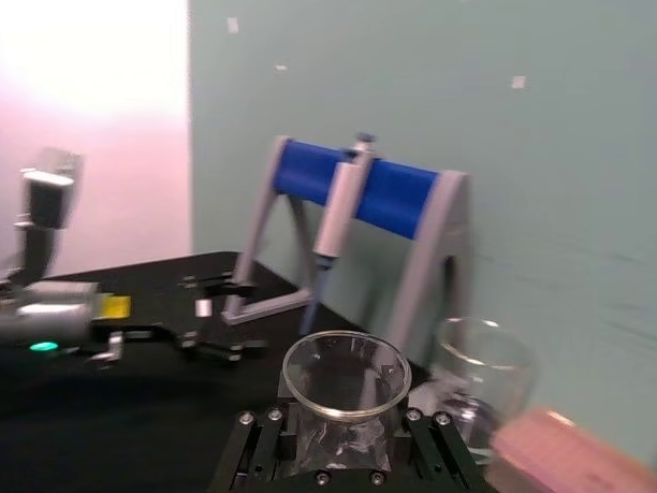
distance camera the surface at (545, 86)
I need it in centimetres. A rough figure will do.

Approximately 40 centimetres

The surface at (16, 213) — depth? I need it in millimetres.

Approximately 906 millimetres

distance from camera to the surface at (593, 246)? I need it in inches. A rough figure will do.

Approximately 15 inches

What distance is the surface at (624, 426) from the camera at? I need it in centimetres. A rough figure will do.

Approximately 39 centimetres

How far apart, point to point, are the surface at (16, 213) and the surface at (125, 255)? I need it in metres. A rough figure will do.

Approximately 0.25 metres

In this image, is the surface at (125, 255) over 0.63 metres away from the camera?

Yes

